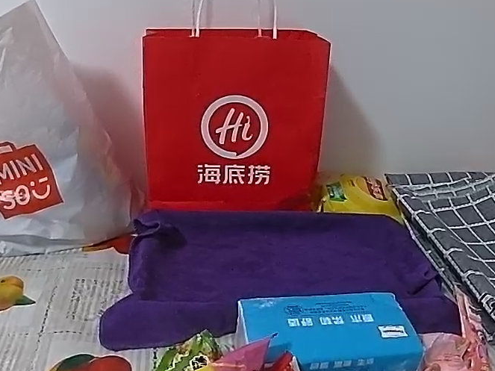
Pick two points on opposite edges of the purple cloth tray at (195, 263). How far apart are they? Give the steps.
Physical span ~ 35.0 cm
Opposite edges: (128, 280), (431, 264)
Apparent span = sqrt((431 - 128)**2 + (280 - 264)**2) = 303 px
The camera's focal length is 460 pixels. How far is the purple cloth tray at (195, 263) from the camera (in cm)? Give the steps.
Depth = focal length * physical span / apparent span = 460 * 35.0 / 303 = 53.1 cm
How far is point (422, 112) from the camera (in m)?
0.696
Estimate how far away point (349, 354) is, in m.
0.365
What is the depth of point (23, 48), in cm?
41.3
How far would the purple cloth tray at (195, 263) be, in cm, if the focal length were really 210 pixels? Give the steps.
Depth = focal length * physical span / apparent span = 210 * 35.0 / 303 = 24.3 cm
